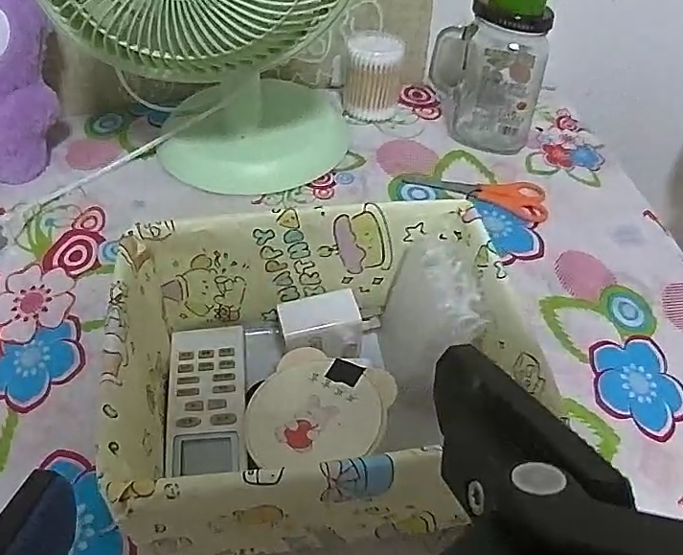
From where the picture was taken, pixel (25,265) is about 414 millimeters away.
Of pixel (172,212) and pixel (345,385), the more distant from the viewpoint is pixel (172,212).
Measured point to point, pixel (167,461) and pixel (345,385) are 102 millimeters apart.
The scene depth at pixel (141,318) is 293 millimeters.
From where the picture was taken, pixel (167,461) is about 287 millimeters away.
From the lens, pixel (336,408) is about 295 millimeters away.
The image puts pixel (473,415) at a depth of 95 millimeters.
